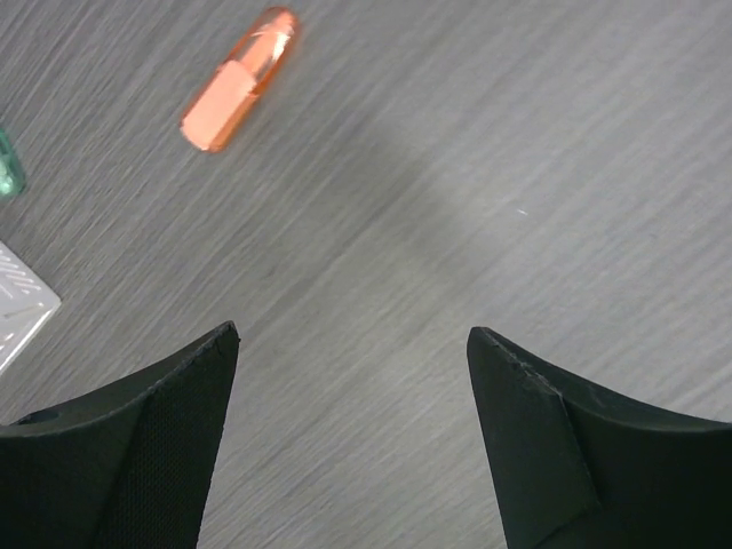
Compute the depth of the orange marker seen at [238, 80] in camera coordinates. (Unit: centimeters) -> About 23.4 cm.
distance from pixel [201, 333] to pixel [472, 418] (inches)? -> About 6.9 in.
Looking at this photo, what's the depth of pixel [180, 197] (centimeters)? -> About 26.4 cm.
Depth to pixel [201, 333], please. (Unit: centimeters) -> About 28.1 cm.
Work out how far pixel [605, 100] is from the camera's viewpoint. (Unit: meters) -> About 0.228 m.
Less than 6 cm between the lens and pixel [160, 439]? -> Nope.
